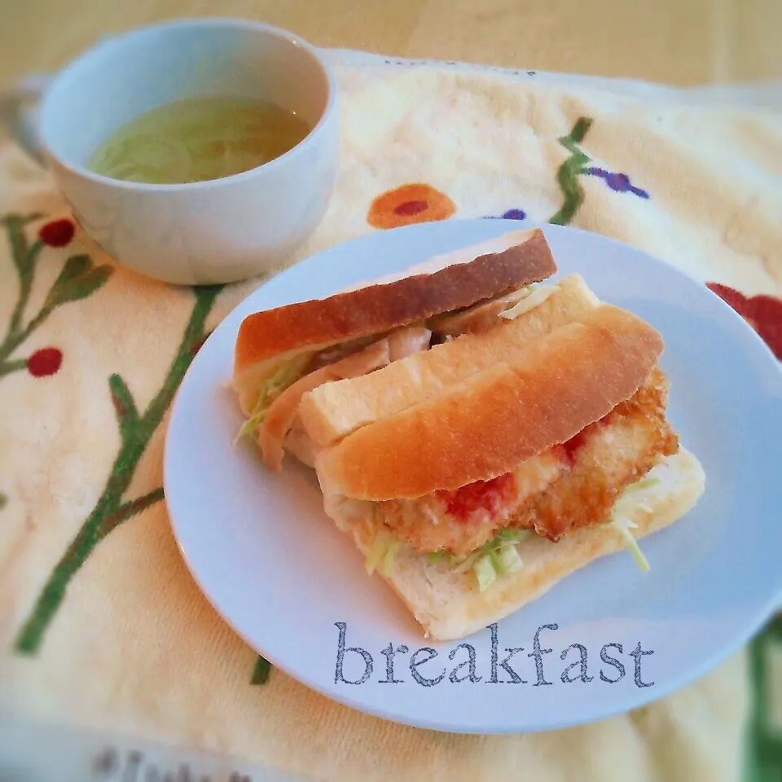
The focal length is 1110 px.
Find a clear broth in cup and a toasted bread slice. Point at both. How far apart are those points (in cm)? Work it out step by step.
Clear broth in cup: at (198, 141), depth ≈ 45.9 cm
Toasted bread slice: at (537, 553), depth ≈ 36.4 cm
Difference across the image ≈ 20.2 cm
Depth difference = 45.9 - 36.4 = 9.5 cm
Total distance = √(difference across the image² + depth difference²) = √(20.2² + 9.5²) = 22.3 cm
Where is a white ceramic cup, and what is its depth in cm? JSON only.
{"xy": [197, 208], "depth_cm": 41.1}
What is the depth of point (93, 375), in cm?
43.1
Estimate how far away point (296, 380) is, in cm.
39.9
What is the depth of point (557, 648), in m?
0.34
